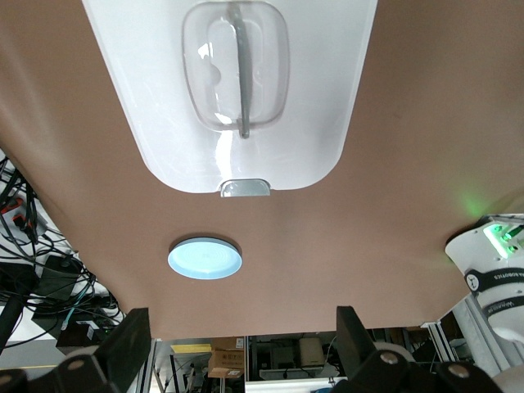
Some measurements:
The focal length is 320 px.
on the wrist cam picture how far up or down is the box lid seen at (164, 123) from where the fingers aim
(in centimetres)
In the end effector frame, the vertical misalignment between the approach axis and the box lid seen at (164, 123) is 11.8 cm up.
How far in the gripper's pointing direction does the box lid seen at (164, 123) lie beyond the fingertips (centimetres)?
To be level with the box lid seen at (164, 123), the gripper must still advance 18.7 cm.
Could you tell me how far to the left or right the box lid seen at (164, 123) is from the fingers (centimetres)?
The sideways correction needed to align the end effector with the box lid seen at (164, 123) is 9.3 cm left.
